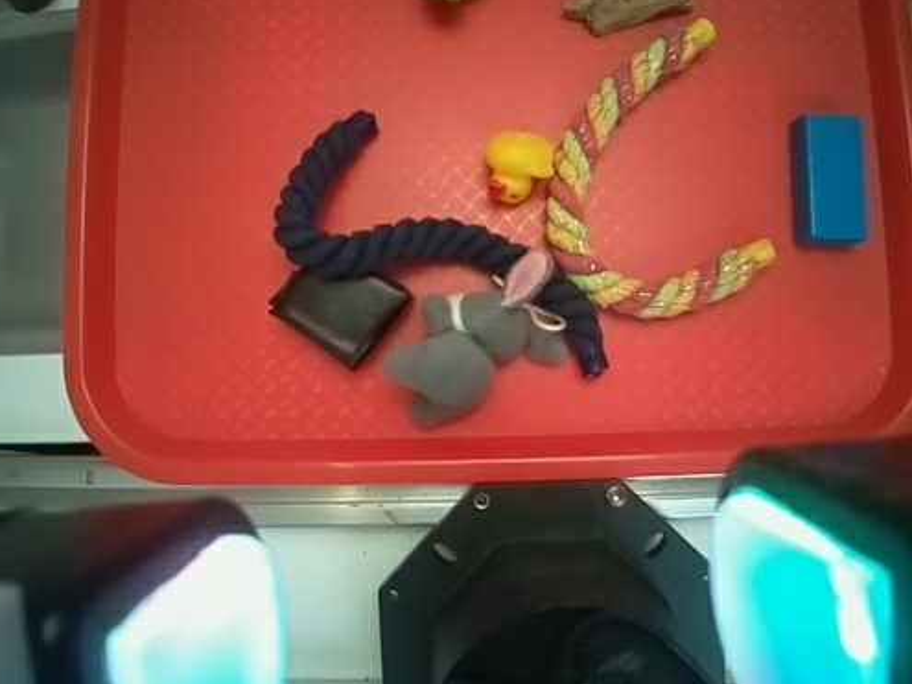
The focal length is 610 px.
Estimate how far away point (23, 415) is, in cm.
28.8
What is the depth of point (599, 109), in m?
0.287
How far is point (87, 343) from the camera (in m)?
0.276
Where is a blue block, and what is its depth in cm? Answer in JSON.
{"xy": [826, 177], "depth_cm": 28.8}
